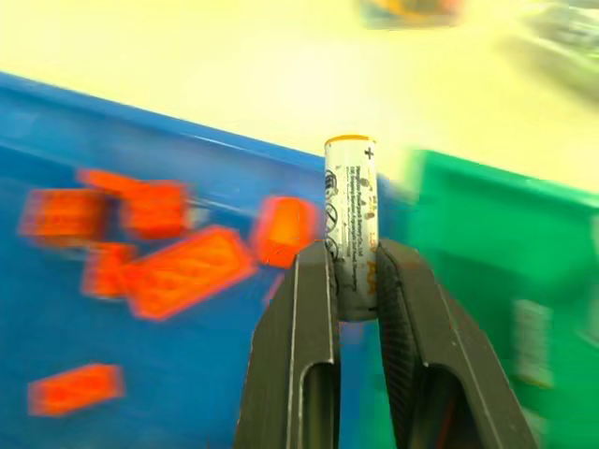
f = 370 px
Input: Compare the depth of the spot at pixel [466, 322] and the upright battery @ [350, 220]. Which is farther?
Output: The upright battery @ [350, 220] is further.
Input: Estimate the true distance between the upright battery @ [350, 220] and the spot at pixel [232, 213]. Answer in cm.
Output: About 13.6 centimetres.
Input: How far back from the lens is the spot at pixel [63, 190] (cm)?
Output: It's about 21.6 centimetres away.
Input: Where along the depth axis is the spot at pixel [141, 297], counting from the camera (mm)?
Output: It's about 201 millimetres away.
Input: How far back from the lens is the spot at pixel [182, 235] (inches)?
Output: Depth: 8.4 inches.
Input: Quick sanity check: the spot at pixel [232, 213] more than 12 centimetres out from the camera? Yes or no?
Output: Yes.
